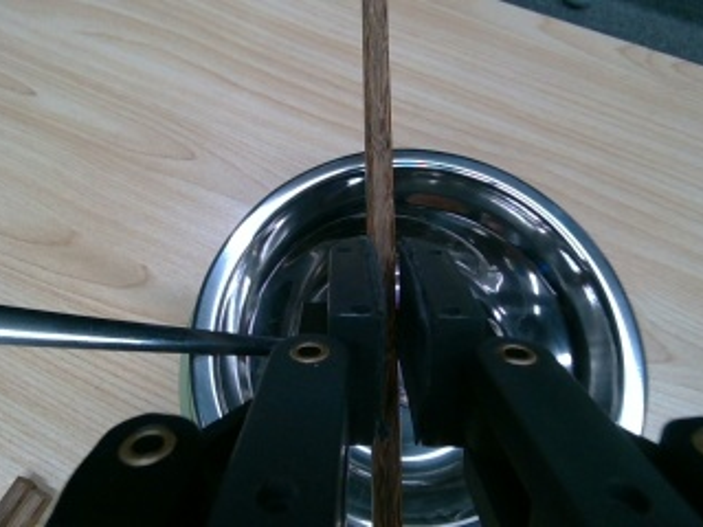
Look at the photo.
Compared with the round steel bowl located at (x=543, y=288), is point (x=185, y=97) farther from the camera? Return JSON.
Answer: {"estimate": true}
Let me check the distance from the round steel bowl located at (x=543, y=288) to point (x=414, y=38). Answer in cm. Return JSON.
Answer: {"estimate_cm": 17.3}
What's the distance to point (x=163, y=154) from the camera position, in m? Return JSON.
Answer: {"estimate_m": 0.235}
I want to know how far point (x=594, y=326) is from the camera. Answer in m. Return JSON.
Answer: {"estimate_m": 0.155}
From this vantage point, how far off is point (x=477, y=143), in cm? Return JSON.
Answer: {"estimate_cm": 24.1}
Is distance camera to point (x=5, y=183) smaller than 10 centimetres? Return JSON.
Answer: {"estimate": false}
